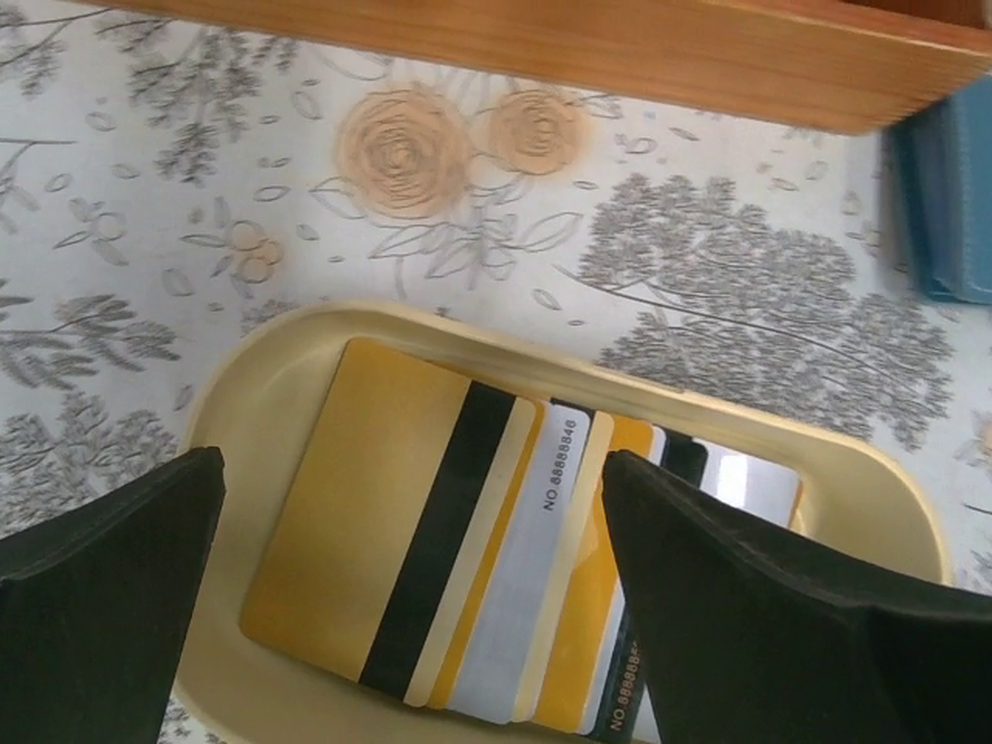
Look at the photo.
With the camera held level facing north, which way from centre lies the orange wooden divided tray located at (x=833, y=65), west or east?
East
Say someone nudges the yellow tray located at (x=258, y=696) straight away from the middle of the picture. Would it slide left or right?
Left
